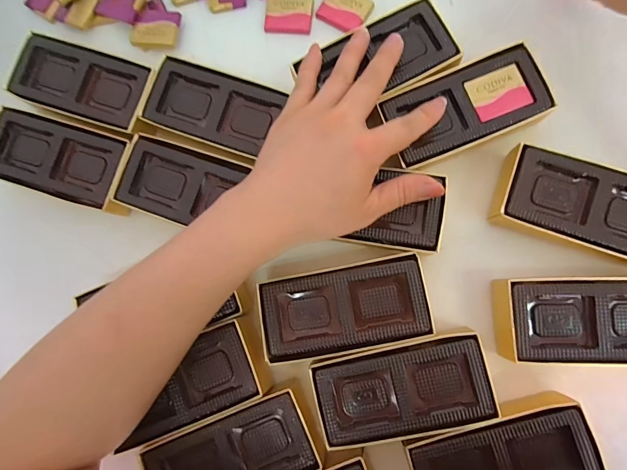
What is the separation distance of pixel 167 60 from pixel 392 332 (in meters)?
0.27

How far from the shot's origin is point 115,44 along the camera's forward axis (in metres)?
0.33

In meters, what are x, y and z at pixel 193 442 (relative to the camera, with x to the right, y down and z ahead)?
(-0.081, 0.140, 0.251)

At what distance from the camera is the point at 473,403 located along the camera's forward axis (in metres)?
0.24

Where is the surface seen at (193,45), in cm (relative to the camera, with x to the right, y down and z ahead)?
(-10.2, -16.2, 31.4)

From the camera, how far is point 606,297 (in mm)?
237

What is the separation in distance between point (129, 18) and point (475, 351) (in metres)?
0.38

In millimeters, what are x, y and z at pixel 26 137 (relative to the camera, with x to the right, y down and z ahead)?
(-230, -79, 299)

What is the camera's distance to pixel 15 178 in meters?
0.29

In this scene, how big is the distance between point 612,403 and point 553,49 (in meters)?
0.27

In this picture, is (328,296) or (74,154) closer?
(328,296)

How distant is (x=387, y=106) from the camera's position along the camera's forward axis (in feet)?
0.87

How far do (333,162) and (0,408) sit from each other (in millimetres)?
238

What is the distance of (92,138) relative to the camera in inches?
11.28

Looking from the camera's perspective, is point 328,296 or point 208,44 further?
point 208,44

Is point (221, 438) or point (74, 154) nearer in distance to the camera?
point (221, 438)

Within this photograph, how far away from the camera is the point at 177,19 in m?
0.32

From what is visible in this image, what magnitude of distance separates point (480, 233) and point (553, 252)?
5.1 cm

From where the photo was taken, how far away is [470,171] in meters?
0.28

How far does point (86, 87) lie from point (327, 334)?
27.0cm

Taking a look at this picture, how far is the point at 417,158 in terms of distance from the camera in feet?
0.86
